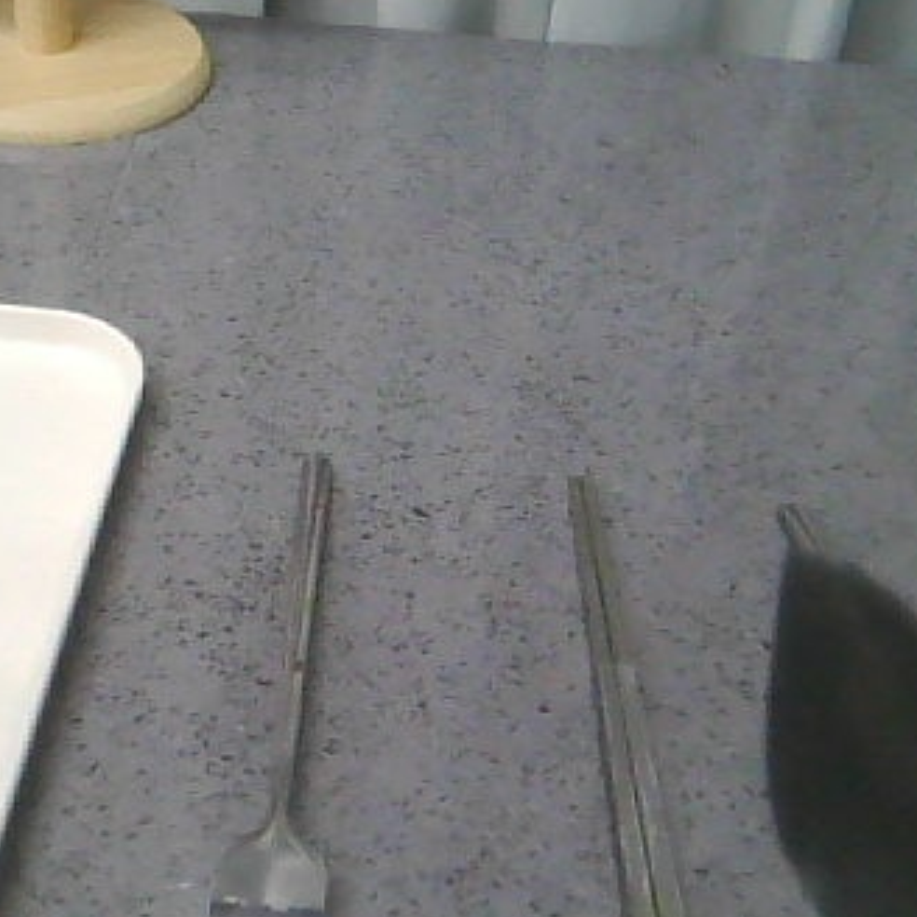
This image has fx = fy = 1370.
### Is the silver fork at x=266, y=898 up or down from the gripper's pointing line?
down

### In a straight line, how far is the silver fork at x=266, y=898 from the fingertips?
around 20.3 centimeters

